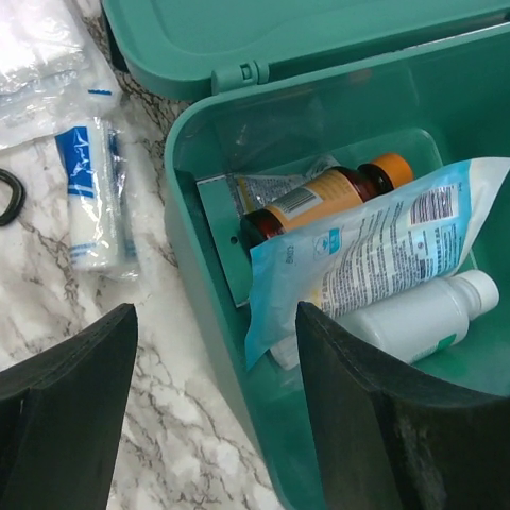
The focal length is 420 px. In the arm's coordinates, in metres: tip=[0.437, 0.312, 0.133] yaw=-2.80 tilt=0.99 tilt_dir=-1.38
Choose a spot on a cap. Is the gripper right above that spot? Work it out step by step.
Cap: at (480, 282)
Where the gripper would land: (215, 312)
Error right in the picture ≈ 0.185 m
Error up in the picture ≈ 0.013 m
Picture right, in the arm's axes = (cos(yaw), sin(yaw)) = (cos(-2.80), sin(-2.80)) = (-0.942, -0.335)
Picture up, in the arm's axes = (-sin(yaw), cos(yaw)) = (0.335, -0.942)
Move = error right * picture right + error up * picture up = 0.185 * (-0.942, -0.335) + 0.013 * (0.335, -0.942) = (-0.170, -0.074) m
Goal = tip + move = (0.437, 0.312) + (-0.170, -0.074) = (0.267, 0.238) m
Distance to move = sqrt((-0.170)^2 + (-0.074)^2) = 0.185 m
Lined up (within 0.02 m)? 0.185 >= 0.02, so no
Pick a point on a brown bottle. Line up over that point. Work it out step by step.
Brown bottle: at (341, 188)
Where the gripper would land: (215, 312)
Error right in the picture ≈ 0.080 m
Error up in the picture ≈ 0.063 m
Picture right, in the arm's axes = (cos(yaw), sin(yaw)) = (cos(-2.80), sin(-2.80)) = (-0.942, -0.335)
Picture up, in the arm's axes = (-sin(yaw), cos(yaw)) = (0.335, -0.942)
Move = error right * picture right + error up * picture up = 0.080 * (-0.942, -0.335) + 0.063 * (0.335, -0.942) = (-0.054, -0.086) m
Goal = tip + move = (0.437, 0.312) + (-0.054, -0.086) = (0.383, 0.226) m
Distance to move = sqrt((-0.054)^2 + (-0.086)^2) = 0.102 m
Lined up before the move (within 0.02 m)? 0.102 >= 0.02, so no
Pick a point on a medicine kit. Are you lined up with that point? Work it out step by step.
Medicine kit: at (440, 84)
Where the gripper would land: (215, 312)
Error right in the picture ≈ 0.124 m
Error up in the picture ≈ 0.113 m
Picture right, in the arm's axes = (cos(yaw), sin(yaw)) = (cos(-2.80), sin(-2.80)) = (-0.942, -0.335)
Picture up, in the arm's axes = (-sin(yaw), cos(yaw)) = (0.335, -0.942)
Move = error right * picture right + error up * picture up = 0.124 * (-0.942, -0.335) + 0.113 * (0.335, -0.942) = (-0.079, -0.148) m
Goal = tip + move = (0.437, 0.312) + (-0.079, -0.148) = (0.358, 0.164) m
Distance to move = sqrt((-0.079)^2 + (-0.148)^2) = 0.168 m
Lined up (within 0.02 m)? 0.168 >= 0.02, so no
